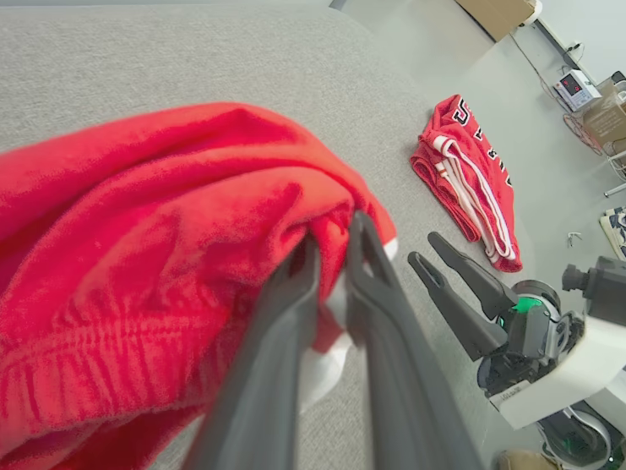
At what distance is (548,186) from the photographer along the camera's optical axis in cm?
193.1

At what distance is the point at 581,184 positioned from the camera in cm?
220.5

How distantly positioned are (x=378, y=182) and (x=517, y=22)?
8.686 feet

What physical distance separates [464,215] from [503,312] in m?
0.179

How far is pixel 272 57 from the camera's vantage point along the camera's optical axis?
1.345 ft

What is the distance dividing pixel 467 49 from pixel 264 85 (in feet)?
7.328

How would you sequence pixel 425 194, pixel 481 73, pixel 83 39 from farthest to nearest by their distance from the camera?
pixel 481 73 → pixel 425 194 → pixel 83 39

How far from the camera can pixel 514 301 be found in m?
0.306

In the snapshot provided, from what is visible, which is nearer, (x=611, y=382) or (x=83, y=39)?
(x=611, y=382)

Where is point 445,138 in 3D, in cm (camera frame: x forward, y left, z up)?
(44.0, -14.6, 10.6)

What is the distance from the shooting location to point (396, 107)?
20.12 inches

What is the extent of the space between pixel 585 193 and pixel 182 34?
241.3 centimetres

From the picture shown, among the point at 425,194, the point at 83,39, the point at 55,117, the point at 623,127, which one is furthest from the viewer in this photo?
the point at 623,127

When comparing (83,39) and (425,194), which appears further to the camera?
(425,194)

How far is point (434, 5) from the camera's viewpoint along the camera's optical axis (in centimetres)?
224.1

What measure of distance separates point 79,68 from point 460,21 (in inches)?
102.91

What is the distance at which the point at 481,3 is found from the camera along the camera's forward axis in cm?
239.2

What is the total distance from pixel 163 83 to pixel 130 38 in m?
0.054

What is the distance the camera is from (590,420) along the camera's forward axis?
26.5 centimetres

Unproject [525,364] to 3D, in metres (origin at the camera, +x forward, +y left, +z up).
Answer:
(0.265, -0.136, -0.082)

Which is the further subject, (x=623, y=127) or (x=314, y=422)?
(x=623, y=127)

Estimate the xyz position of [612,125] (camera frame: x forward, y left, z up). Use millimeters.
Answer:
(2618, -2003, 729)

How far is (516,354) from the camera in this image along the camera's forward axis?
0.886 ft
